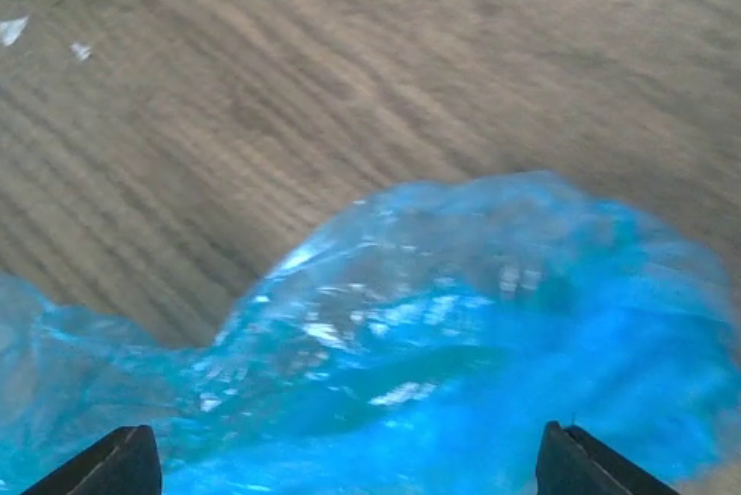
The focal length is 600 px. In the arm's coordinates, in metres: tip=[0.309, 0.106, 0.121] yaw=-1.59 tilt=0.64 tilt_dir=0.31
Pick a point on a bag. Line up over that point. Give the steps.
Bag: at (432, 341)
Spot straight below the gripper: (400, 421)
Error right in the picture: about 0.009 m
Error up in the picture: about 0.019 m
Picture right, in the arm's axes = (cos(yaw), sin(yaw)) = (cos(-1.59), sin(-1.59)) = (-0.019, -1.000)
Picture up, in the arm's axes = (-sin(yaw), cos(yaw)) = (1.000, -0.019)
Move = error right * picture right + error up * picture up = 0.009 * (-0.019, -1.000) + 0.019 * (1.000, -0.019) = (0.019, -0.009) m
Goal = tip + move = (0.309, 0.106) + (0.019, -0.009) = (0.328, 0.097) m
Distance to move = sqrt(0.019^2 + (-0.009)^2) = 0.021 m
Lined up before the move (within 0.02 m)? 0.021 >= 0.02, so no
